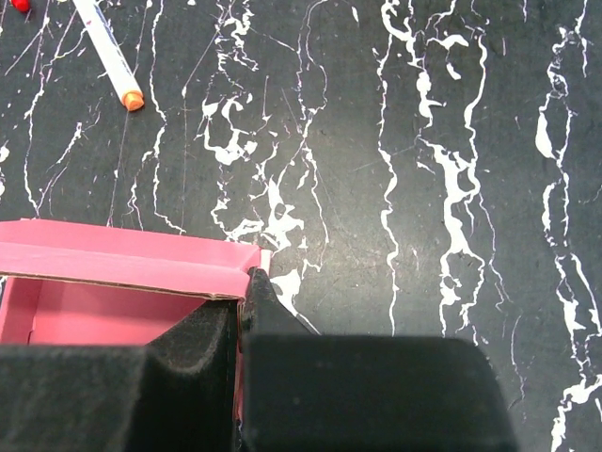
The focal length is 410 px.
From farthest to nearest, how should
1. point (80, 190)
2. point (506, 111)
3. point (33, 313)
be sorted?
point (506, 111), point (80, 190), point (33, 313)

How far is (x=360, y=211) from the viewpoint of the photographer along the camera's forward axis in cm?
23.2

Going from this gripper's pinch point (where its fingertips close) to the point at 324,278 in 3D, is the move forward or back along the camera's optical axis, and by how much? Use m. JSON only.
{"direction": "forward", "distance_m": 0.076}

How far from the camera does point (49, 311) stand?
0.630 feet

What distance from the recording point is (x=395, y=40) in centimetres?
25.4

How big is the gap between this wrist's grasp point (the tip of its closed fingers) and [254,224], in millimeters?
81

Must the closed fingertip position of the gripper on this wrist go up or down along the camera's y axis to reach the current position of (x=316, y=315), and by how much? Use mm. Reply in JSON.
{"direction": "down", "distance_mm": 29}

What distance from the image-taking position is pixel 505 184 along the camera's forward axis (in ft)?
0.789

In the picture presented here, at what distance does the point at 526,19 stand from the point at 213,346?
28.4cm

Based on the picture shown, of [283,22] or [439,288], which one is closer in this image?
[439,288]

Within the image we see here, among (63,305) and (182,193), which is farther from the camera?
(182,193)

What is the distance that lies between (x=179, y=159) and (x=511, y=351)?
209mm

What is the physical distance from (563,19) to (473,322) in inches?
7.65

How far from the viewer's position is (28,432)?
2.7 cm

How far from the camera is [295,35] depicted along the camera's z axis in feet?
0.821

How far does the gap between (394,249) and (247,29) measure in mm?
159

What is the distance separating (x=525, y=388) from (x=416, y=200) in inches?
4.44

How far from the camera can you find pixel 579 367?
0.734 ft

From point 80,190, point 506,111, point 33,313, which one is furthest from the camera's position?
point 506,111

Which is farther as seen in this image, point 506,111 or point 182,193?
point 506,111

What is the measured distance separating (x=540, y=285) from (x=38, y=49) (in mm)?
324

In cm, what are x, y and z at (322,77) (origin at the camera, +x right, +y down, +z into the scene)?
(1.2, -8.8, 24.6)

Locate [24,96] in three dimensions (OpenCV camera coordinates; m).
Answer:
(-0.167, -0.078, 0.232)

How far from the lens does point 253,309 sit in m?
0.100

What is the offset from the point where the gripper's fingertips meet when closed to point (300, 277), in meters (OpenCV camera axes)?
(0.020, 0.009, 0.075)

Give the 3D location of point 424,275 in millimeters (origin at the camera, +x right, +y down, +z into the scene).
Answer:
(67, 27, 228)

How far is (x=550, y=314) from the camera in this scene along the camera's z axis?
0.228m
